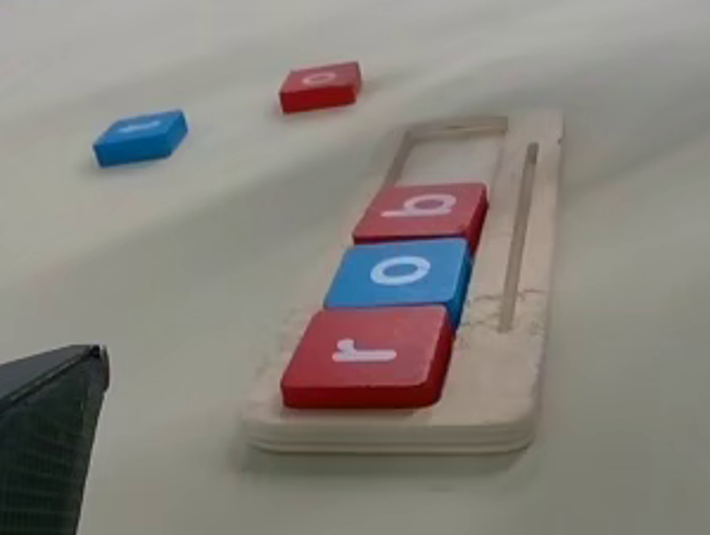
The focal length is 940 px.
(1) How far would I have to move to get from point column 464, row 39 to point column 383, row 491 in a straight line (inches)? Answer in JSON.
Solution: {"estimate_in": 11.5}
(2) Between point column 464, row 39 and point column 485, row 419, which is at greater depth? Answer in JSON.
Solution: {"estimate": "point column 464, row 39"}
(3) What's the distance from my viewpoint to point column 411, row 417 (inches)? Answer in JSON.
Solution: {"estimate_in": 7.2}
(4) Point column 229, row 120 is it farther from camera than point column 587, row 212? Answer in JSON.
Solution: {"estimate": true}
